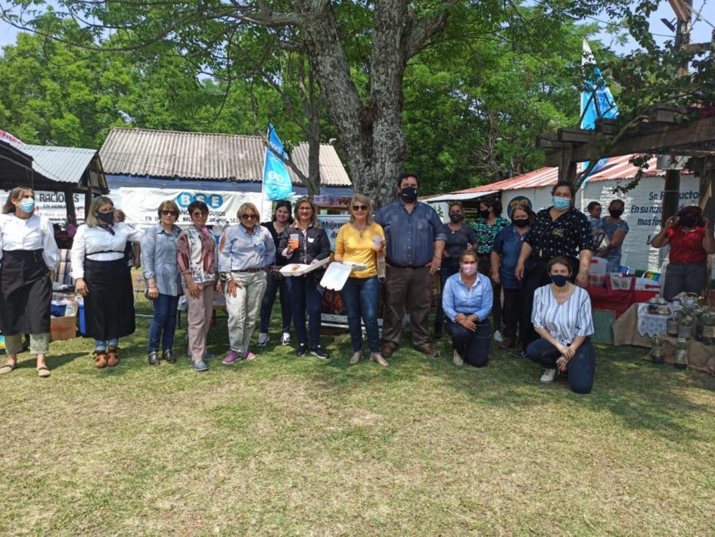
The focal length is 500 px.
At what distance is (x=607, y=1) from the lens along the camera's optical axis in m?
6.35

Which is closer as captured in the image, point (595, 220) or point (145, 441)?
point (145, 441)

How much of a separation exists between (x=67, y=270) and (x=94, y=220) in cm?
293

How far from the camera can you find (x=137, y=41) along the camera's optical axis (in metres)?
7.95

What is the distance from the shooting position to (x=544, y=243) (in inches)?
206

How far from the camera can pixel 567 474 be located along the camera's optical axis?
308 cm

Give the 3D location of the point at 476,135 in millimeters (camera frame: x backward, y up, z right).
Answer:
(-20781, 5516, 4949)

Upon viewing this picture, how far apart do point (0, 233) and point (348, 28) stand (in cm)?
656

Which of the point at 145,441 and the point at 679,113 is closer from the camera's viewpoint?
the point at 145,441

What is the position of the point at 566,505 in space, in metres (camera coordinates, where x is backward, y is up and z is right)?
(-2.75, -1.31, 1.15)

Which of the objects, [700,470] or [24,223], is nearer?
[700,470]

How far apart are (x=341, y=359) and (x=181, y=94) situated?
6993 mm

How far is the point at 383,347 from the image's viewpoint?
560 centimetres

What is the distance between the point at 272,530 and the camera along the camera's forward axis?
2.53 meters

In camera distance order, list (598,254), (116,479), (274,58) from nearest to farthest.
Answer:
(116,479) < (598,254) < (274,58)

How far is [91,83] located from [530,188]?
28827 mm

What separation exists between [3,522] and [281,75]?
395 inches

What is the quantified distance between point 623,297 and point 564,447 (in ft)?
11.7

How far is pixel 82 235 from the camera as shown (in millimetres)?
4984

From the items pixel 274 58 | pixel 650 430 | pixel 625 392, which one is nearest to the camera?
pixel 650 430

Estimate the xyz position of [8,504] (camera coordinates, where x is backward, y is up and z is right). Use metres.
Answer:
(-2.73, -1.29, -1.91)

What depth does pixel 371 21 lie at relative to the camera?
8602 mm

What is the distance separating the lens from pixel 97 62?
1225 inches
